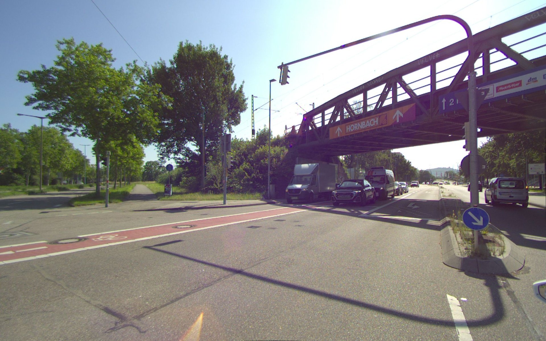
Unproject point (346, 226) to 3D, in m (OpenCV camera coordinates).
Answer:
(2.50, 1.80, 9.81)

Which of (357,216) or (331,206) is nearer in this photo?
(357,216)

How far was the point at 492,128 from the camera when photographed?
19.5 metres

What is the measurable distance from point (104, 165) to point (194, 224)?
36.4 feet

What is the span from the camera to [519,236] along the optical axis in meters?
7.99

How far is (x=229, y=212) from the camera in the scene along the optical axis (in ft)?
48.6

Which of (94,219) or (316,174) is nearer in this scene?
(94,219)

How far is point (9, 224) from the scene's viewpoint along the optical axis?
1100cm

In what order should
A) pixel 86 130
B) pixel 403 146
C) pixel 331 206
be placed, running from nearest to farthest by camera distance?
pixel 331 206
pixel 86 130
pixel 403 146

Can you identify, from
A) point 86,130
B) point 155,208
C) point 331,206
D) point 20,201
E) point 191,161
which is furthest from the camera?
point 191,161

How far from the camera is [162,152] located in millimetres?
31136

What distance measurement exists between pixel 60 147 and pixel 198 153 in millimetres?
58485

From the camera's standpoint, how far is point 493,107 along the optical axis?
45.1 feet

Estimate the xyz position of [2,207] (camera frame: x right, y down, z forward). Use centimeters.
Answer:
(-1659, 204, 1706)

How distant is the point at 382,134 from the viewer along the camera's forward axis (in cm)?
2297

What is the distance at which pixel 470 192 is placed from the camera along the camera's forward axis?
773 cm

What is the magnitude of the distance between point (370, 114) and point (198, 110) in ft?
57.9

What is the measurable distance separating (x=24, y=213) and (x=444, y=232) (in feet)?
62.8

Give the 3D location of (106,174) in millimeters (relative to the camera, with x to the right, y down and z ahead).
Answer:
(-10803, 120, 17909)

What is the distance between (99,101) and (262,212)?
1557cm

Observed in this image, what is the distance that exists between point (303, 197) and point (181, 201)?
898cm

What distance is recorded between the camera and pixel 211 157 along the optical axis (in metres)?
34.2

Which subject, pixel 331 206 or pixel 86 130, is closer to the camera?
pixel 331 206
